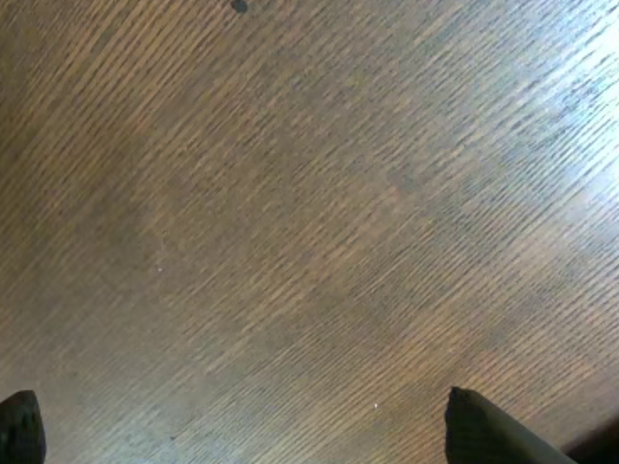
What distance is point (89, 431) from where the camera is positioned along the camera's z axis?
0.226 metres

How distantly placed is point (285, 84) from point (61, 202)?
8.8cm

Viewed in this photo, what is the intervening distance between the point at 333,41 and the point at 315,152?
35 millimetres

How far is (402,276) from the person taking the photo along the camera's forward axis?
20.4 cm

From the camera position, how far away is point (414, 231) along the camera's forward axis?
196 mm

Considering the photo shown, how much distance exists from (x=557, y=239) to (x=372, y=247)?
6.3 cm

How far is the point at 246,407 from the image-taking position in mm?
225

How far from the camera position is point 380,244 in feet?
0.648

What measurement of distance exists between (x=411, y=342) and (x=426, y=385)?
2.2cm

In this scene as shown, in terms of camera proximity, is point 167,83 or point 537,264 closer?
point 167,83

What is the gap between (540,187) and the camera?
193 millimetres

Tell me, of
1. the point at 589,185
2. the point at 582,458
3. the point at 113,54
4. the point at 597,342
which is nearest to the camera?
the point at 113,54

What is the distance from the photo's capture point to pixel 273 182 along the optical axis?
7.31 inches

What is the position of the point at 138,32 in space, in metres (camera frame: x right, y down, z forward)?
(-0.053, -0.062, 0.163)

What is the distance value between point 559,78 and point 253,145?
0.317 feet

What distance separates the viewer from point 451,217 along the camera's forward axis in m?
0.195

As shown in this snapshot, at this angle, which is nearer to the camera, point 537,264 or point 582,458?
point 537,264

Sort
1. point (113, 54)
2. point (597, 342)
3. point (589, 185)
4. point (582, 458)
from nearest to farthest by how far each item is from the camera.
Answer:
point (113, 54) → point (589, 185) → point (597, 342) → point (582, 458)

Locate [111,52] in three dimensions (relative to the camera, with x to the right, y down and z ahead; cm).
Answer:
(-6.2, -5.7, 16.4)

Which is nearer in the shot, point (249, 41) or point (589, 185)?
point (249, 41)

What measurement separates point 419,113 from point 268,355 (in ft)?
0.348

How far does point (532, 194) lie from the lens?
0.634 ft

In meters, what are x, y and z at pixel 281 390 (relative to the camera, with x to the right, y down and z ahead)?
(-0.012, 0.064, 0.222)
